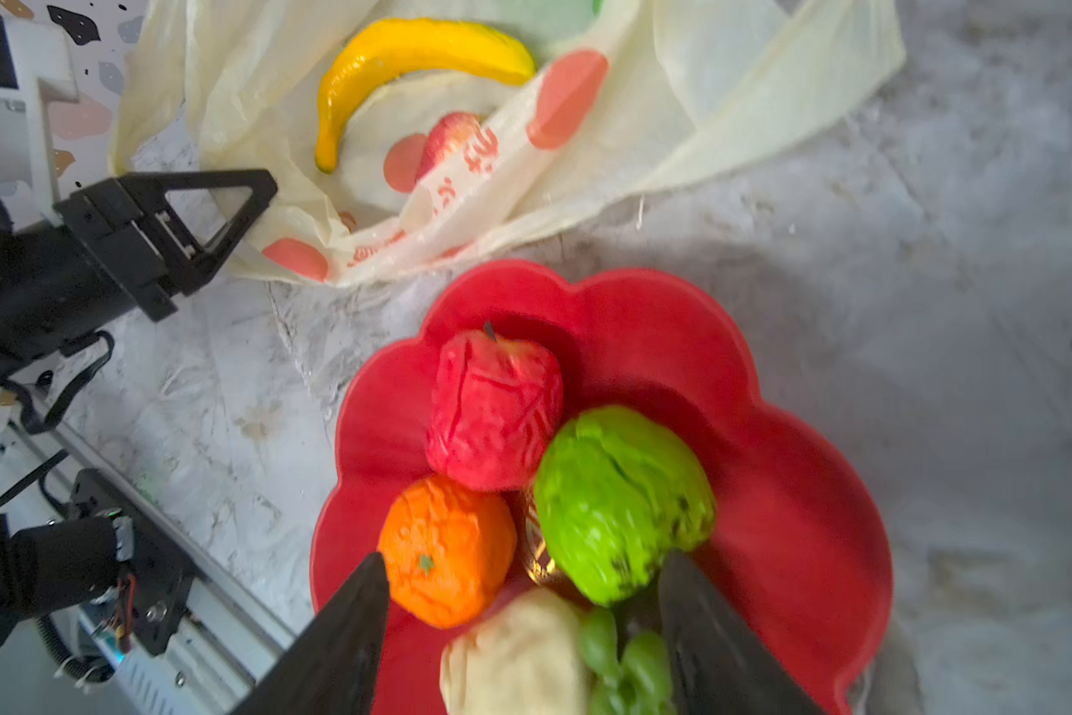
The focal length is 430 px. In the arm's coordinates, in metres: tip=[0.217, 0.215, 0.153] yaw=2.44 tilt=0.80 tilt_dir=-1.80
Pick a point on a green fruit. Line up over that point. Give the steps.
Green fruit: pixel (624, 499)
Where the gripper would land: (606, 522)
Error right in the picture ≈ 0.007 m
Error up in the picture ≈ 0.007 m
Picture right, in the arm's axes = (cos(yaw), sin(yaw)) = (cos(2.44), sin(2.44)) = (-0.764, 0.645)
Picture up, in the arm's axes = (-sin(yaw), cos(yaw)) = (-0.645, -0.764)
Move = error right * picture right + error up * picture up = 0.007 * (-0.764, 0.645) + 0.007 * (-0.645, -0.764) = (-0.010, -0.001) m
Goal = tip + move = (0.217, 0.215) + (-0.010, -0.001) = (0.207, 0.214) m
Distance to move = sqrt((-0.010)^2 + (-0.001)^2) = 0.010 m
Lined up before the move (within 0.02 m)? 0.010 < 0.02, so yes
